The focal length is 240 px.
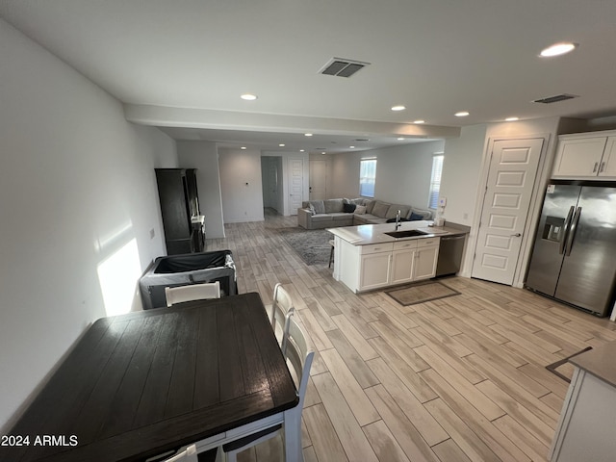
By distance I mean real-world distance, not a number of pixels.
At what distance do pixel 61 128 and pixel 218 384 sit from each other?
171cm

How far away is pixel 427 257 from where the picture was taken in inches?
155

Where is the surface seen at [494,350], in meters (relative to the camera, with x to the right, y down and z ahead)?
(1.92, 1.24, 2.49)

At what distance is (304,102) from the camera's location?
2.50 meters

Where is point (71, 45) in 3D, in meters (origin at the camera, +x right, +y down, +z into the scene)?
(-1.29, -1.01, 1.31)

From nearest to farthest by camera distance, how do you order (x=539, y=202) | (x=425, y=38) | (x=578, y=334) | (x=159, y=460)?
(x=159, y=460) → (x=425, y=38) → (x=578, y=334) → (x=539, y=202)

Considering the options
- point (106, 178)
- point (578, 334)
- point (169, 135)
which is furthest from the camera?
point (169, 135)

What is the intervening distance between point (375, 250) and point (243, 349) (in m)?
2.55

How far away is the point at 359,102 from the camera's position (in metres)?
2.47

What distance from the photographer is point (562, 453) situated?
144 cm

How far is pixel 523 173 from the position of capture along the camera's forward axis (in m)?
3.50

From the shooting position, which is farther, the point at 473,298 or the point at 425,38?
the point at 473,298

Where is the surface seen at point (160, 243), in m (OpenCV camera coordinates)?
(-2.13, 0.17, 3.46)

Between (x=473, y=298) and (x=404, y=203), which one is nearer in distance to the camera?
(x=473, y=298)

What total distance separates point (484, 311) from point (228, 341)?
331 centimetres

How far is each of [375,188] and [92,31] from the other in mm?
7709

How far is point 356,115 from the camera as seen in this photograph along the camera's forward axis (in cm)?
306

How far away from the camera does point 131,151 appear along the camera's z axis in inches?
101

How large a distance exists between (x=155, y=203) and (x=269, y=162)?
8.01 meters

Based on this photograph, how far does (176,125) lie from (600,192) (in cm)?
504

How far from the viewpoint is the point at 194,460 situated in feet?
2.81

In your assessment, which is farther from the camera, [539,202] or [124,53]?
[539,202]

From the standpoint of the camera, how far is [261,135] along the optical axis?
4.78 meters
